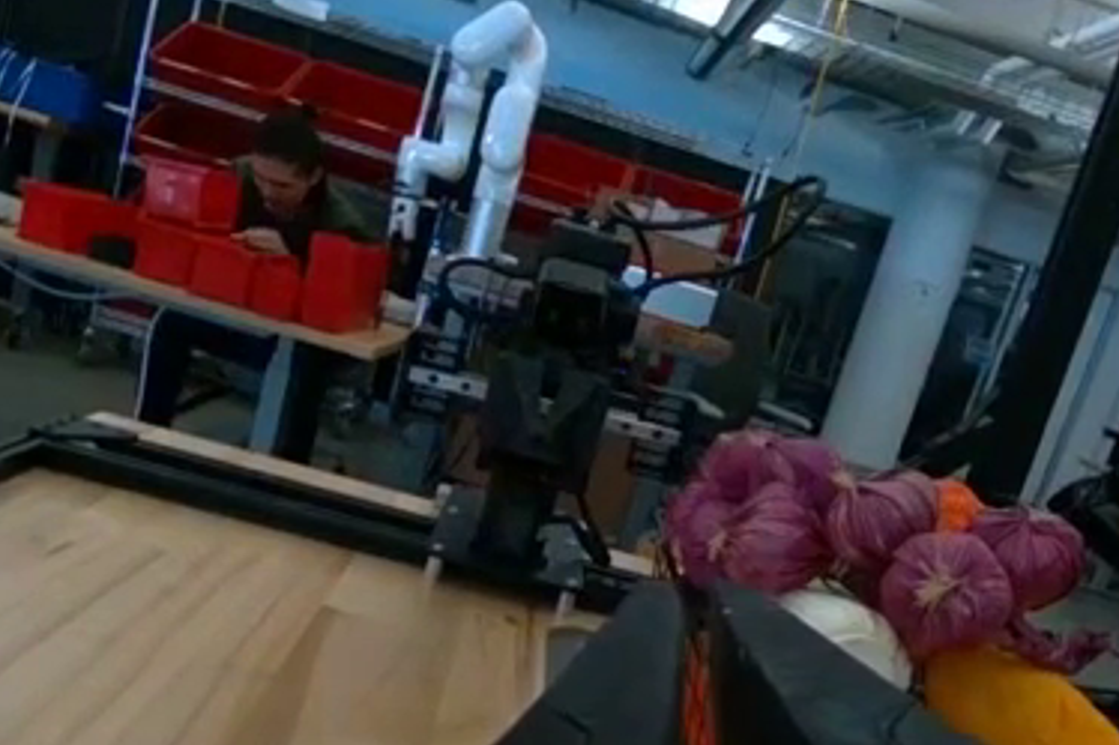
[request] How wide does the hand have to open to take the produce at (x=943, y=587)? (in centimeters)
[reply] 4.6 centimeters.
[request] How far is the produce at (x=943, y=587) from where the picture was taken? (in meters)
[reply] 0.376 meters.
